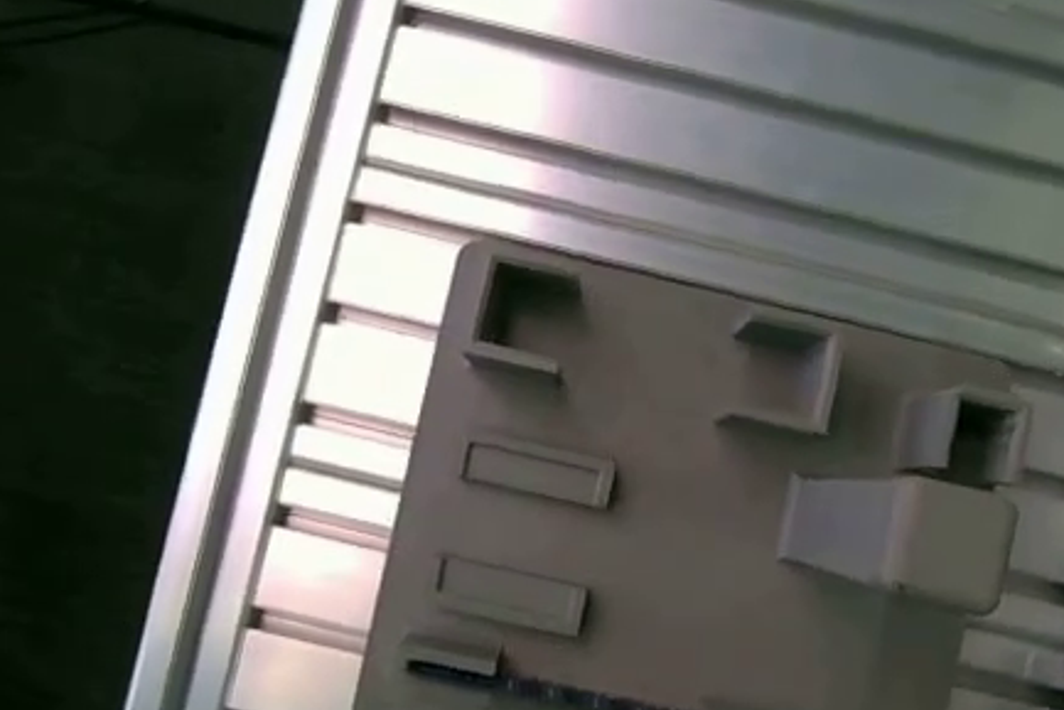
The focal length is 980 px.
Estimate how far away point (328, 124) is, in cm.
38.0
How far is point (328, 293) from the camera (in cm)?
37.6
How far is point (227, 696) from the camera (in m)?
0.37
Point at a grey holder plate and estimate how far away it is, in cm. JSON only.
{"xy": [595, 615], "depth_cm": 36.4}
